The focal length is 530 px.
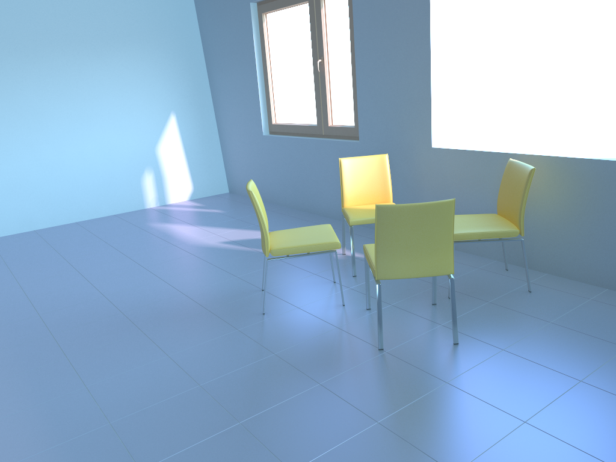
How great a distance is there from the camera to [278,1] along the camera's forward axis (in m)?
4.86

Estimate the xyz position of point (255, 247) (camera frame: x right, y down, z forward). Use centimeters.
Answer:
(-41, 13, 418)

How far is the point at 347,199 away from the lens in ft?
12.0

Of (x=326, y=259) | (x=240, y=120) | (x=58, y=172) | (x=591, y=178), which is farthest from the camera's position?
(x=240, y=120)

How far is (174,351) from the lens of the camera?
264cm

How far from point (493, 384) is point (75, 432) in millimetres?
1660

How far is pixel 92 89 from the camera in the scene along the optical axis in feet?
17.9

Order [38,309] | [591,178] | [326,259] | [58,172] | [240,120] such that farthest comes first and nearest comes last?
1. [240,120]
2. [58,172]
3. [326,259]
4. [38,309]
5. [591,178]

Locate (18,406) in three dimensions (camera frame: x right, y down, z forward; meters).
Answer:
(-1.23, 0.75, 2.27)

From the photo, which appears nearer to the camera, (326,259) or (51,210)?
(326,259)

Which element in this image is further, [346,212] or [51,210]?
[51,210]

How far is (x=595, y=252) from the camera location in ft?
9.69

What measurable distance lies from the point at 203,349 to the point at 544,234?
6.83 feet

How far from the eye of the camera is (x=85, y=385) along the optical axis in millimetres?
2397

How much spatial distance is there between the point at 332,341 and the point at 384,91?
83.9 inches

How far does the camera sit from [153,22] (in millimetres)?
5763

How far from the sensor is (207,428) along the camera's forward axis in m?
2.03

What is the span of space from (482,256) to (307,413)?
6.53ft

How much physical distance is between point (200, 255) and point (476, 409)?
2599 millimetres

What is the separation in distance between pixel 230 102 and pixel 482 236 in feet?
12.4

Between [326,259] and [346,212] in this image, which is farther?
[326,259]

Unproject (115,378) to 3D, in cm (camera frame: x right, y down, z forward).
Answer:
(-88, 67, 243)

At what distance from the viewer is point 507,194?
121 inches
